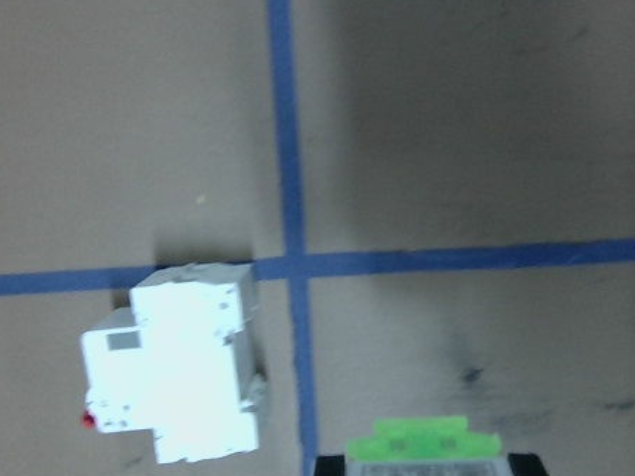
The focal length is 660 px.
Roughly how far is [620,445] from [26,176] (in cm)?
30.9

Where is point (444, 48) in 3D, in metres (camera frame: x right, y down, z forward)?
(0.055, -0.083, 0.284)

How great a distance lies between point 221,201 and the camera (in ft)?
1.00

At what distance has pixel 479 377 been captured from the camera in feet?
1.01

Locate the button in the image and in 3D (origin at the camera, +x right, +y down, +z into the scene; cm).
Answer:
(424,444), at (2.6, 5.1, 15.8)

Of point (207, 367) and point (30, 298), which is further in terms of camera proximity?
point (30, 298)

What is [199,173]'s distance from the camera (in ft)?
0.99

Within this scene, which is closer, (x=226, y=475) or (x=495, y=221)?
(x=495, y=221)

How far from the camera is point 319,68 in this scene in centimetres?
29.0

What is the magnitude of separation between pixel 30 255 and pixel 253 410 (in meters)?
0.13

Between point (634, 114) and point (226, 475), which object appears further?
point (226, 475)

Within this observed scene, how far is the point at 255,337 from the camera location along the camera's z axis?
1.031 feet

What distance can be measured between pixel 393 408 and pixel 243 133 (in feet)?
0.49

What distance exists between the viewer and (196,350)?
0.920 feet

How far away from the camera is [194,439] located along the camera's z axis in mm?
288

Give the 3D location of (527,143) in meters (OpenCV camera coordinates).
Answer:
(0.094, -0.042, 0.288)

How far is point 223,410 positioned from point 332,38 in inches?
6.58

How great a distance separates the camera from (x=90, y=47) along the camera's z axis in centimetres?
29.7
